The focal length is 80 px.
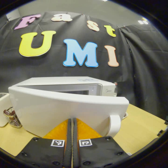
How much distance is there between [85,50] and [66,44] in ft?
0.655

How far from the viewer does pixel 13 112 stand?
23.0cm

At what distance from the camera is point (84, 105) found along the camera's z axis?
144mm

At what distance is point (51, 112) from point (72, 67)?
1.830 feet

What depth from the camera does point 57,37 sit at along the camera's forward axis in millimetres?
540

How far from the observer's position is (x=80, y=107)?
0.146 m

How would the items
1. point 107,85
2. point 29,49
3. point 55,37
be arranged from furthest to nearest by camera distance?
point 55,37 > point 29,49 > point 107,85

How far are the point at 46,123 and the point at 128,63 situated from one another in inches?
48.39

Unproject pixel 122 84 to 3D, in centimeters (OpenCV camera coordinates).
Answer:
(52.1, 1.0, 89.9)

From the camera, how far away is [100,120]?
0.502ft

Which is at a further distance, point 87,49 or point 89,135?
point 87,49

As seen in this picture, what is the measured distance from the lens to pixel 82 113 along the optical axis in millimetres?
149

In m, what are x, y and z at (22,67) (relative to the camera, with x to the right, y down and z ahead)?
(-0.492, -0.161, 0.446)

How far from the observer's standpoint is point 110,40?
2.664ft

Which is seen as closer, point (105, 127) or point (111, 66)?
point (105, 127)

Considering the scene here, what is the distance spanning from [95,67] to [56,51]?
1.387 ft

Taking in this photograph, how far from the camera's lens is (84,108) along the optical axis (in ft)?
0.477
